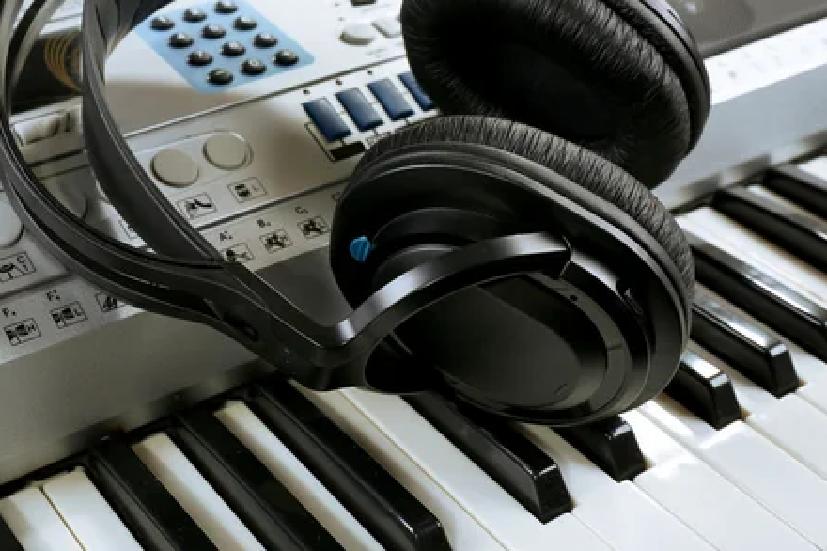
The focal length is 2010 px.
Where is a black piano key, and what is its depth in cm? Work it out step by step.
Location: (500, 454)
Edges: (410, 395), (570, 508)
Size in the image = √((570 − 410)² + (508 − 395)²) = 196 px
True size ≈ 5.3 cm
Distance from the camera = focal length × true size ÷ size in the image = 2010 × 5.3 ÷ 196 = 54.4 cm
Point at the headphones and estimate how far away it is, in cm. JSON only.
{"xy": [435, 202], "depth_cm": 49.6}
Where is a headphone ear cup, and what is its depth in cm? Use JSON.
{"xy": [551, 49], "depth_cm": 53.5}
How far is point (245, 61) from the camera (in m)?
0.610
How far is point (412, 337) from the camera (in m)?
0.528
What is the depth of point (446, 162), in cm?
48.6
